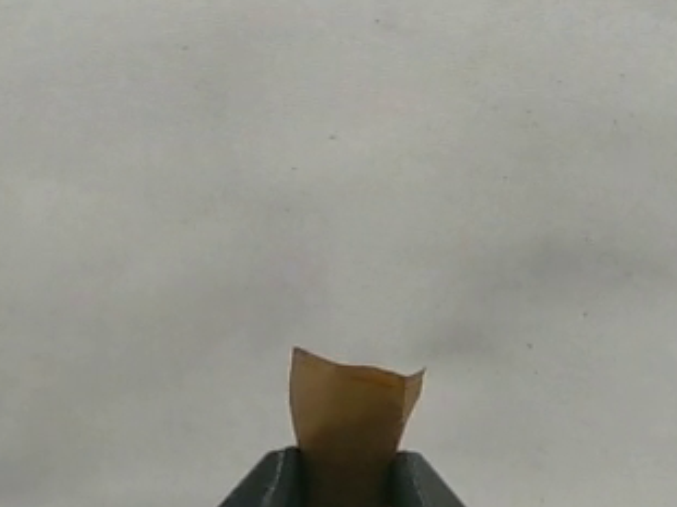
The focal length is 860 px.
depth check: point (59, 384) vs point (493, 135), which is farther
point (59, 384)
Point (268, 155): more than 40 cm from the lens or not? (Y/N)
N
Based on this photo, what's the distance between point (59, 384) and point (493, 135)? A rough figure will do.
12 cm
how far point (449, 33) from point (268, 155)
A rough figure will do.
5 cm
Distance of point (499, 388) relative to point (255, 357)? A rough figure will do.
6 cm
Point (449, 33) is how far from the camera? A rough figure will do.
18 cm
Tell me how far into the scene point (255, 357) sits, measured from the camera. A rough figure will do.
21 cm
